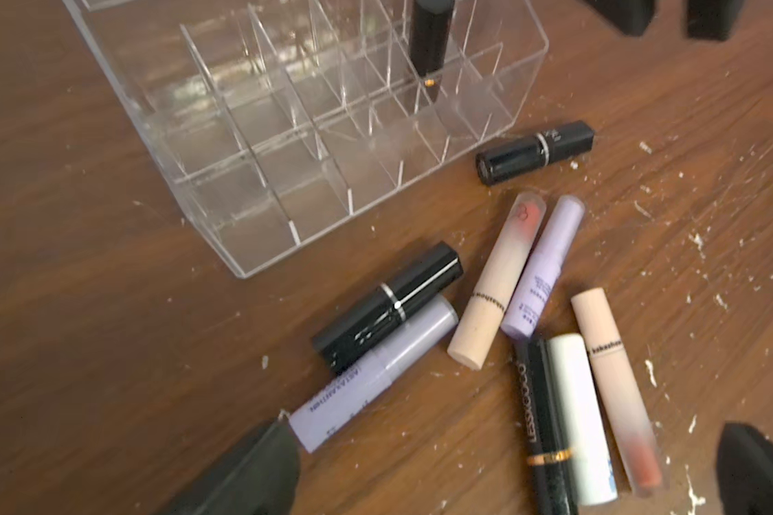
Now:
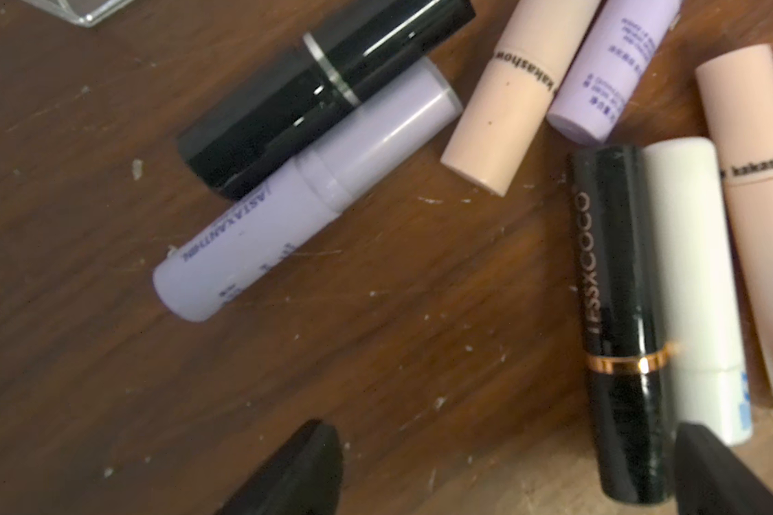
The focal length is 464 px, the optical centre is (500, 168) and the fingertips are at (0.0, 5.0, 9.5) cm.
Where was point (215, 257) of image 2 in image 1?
[327, 409]
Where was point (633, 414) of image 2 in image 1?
[555, 486]
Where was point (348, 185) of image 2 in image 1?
[400, 364]
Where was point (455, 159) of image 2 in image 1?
[456, 349]
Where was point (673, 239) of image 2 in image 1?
[567, 387]
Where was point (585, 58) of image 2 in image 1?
[518, 295]
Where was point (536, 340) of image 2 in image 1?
[498, 458]
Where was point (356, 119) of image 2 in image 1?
[405, 327]
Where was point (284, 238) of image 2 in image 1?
[364, 396]
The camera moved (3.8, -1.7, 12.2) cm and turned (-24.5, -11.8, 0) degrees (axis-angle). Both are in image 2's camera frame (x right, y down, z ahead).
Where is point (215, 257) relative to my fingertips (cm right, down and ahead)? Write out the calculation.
In image 1: (327, 409)
Lens distortion: small
Without the rotation = (327, 409) rotated by (24.5, 11.8, 0) degrees = (443, 186)
Shift in x = 443 - 215 = 228 px
Pixels from centre = 443 - 500 = -57 px
Depth = (focal length * move right - pixels from centre * move ahead) / shift = (464 * 3.8 - (-57) * 12.2) / 228 = (1763.2 - (-695.4)) / 228 = 2458.6 / 228 = 10.8 cm
Right of the camera ~ -6.6 cm
Down from the camera ~ 1.9 cm
From the fingertips = (right, down, depth) - fingertips = (-6.6, 1.9, 10.8) - (0.0, 5.0, 9.5) = (-6.6, -3.1, 1.3) cm
Between the fingers? no
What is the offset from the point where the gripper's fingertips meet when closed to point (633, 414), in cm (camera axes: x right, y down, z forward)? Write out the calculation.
In image 1: (555, 486)
Lens distortion: small, but non-square pixels can throw off triangulation
Depth by eye ~ 11.0 cm
Right of the camera ~ 3.1 cm
Down from the camera ~ 5.4 cm
From the fingertips = (right, down, depth) - fingertips = (3.1, 5.4, 11.0) - (0.0, 5.0, 9.5) = (3.1, 0.4, 1.5) cm
Between the fingers? maybe
